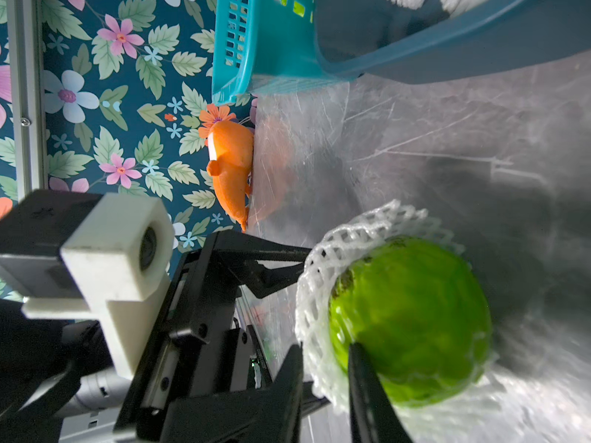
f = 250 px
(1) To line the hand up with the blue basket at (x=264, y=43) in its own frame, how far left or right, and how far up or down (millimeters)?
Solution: 35 to the left / 108 up
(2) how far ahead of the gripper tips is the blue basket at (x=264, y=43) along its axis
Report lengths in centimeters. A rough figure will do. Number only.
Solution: 11
